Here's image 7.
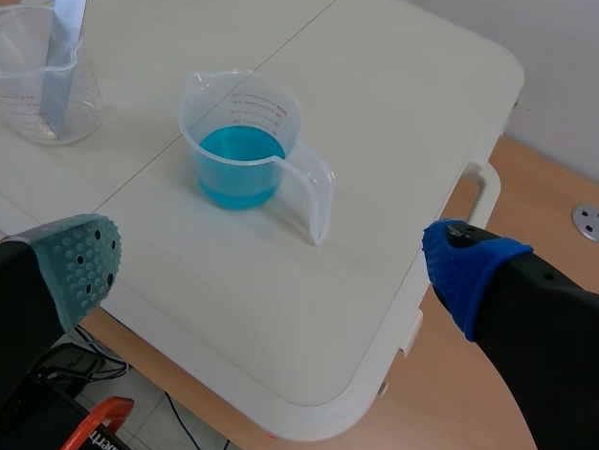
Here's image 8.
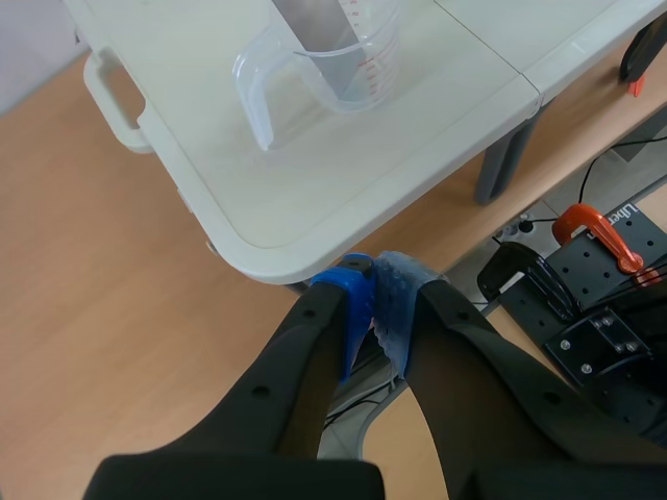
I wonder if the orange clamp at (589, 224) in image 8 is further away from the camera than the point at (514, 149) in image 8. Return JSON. {"value": true}
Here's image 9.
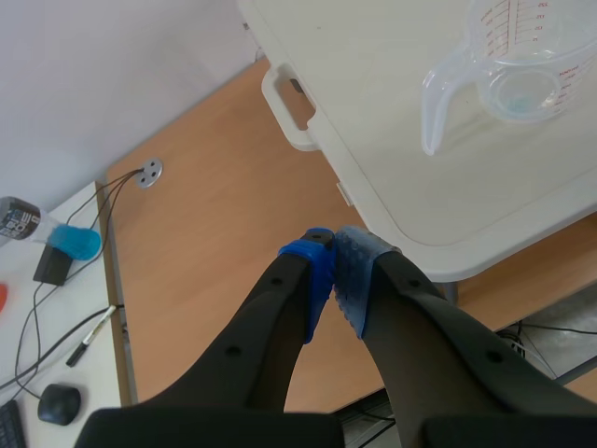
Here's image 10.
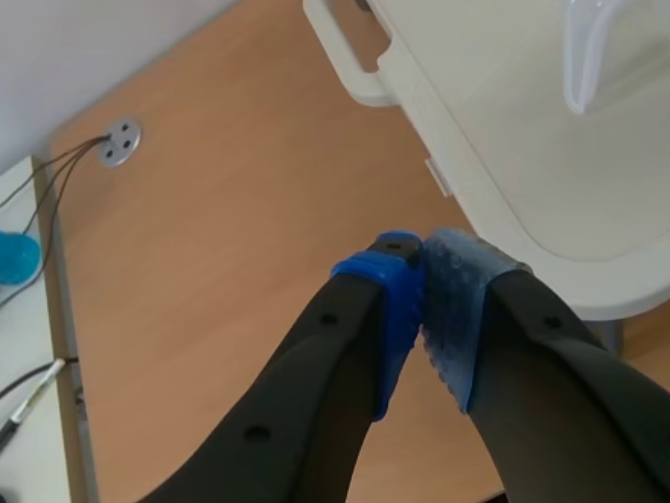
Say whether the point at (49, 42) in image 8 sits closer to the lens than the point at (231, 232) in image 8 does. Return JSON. {"value": false}
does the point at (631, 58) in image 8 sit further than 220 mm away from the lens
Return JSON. {"value": true}
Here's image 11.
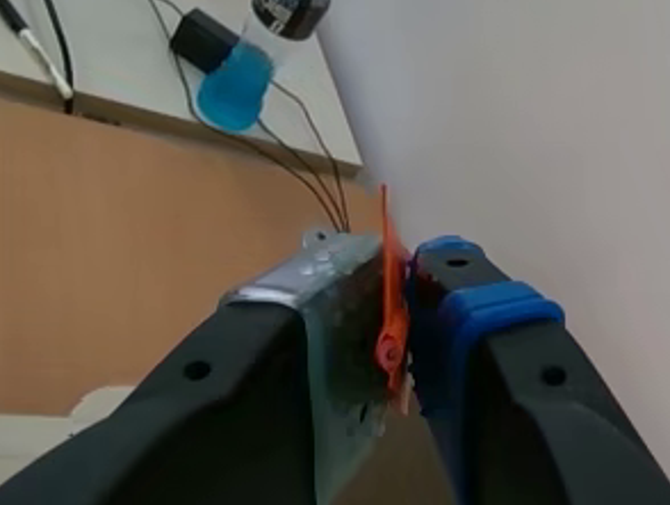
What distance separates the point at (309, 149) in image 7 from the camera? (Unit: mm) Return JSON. {"value_mm": 271}
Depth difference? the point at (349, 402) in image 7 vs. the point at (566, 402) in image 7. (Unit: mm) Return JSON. {"value_mm": 197}
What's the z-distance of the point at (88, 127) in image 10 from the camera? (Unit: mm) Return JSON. {"value_mm": 861}
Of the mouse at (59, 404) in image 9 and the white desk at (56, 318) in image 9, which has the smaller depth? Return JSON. {"value": "mouse"}
